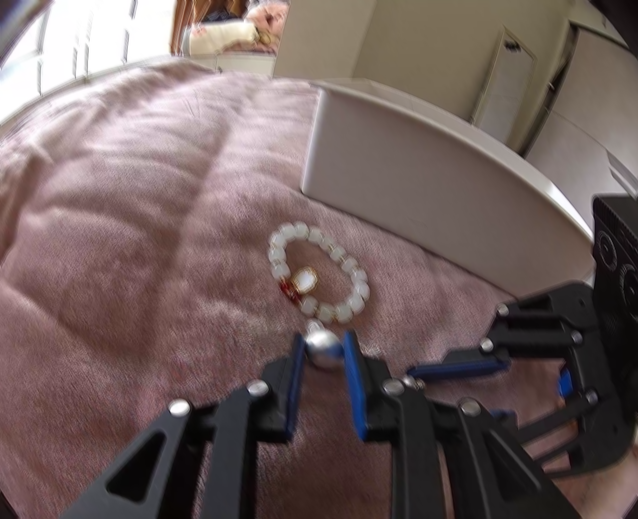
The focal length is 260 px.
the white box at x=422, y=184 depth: 6.5 inches
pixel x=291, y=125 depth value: 11.8 inches
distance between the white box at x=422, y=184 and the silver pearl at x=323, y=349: 5.1 inches
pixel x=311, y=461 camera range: 3.3 inches
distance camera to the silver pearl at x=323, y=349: 4.6 inches
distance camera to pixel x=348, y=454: 3.6 inches
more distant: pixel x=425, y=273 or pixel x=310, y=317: pixel x=425, y=273
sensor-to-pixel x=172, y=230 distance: 5.5 inches
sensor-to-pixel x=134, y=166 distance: 6.0 inches
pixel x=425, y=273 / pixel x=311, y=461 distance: 5.8 inches
